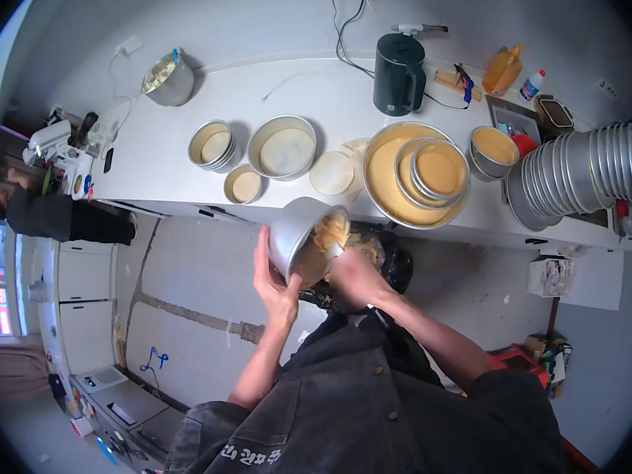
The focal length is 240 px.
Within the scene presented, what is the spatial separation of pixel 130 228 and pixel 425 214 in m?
2.373

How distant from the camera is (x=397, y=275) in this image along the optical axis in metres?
0.857

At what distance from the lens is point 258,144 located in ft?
2.479

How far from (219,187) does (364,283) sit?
0.736m

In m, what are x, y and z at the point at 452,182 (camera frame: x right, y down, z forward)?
(0.390, -0.153, 0.603)

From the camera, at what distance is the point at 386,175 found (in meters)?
0.689

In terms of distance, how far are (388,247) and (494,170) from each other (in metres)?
0.487

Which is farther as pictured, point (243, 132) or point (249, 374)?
point (243, 132)

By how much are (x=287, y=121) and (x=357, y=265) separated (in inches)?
23.35

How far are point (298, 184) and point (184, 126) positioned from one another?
64.0 centimetres

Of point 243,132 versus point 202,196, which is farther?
point 202,196

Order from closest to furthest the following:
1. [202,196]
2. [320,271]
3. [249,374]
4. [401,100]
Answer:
1. [249,374]
2. [320,271]
3. [401,100]
4. [202,196]

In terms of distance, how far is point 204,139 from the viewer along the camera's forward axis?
2.453ft

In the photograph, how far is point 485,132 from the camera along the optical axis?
55.9 centimetres

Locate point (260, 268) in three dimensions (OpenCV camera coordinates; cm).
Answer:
(-8.6, 5.0, 37.2)

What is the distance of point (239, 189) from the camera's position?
0.759 metres

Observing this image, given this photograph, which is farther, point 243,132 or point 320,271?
point 243,132

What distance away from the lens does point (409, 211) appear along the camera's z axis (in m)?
0.680

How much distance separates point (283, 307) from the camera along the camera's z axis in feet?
1.183

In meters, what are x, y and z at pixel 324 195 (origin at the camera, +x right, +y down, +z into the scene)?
(0.025, -0.124, 0.729)

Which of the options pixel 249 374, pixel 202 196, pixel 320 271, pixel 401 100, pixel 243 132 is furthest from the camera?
pixel 202 196

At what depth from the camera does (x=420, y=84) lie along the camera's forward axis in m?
0.489

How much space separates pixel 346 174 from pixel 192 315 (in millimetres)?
1619
